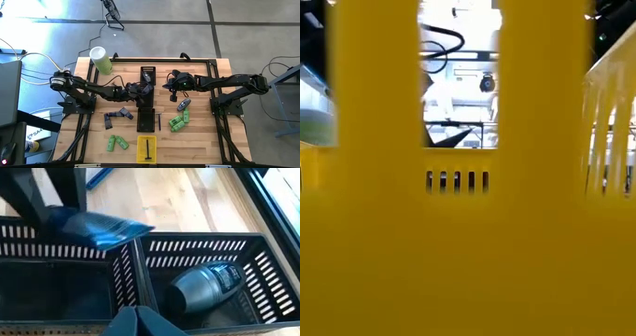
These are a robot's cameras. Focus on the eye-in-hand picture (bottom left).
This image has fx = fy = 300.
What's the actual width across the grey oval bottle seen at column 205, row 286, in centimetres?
4.4 centimetres.

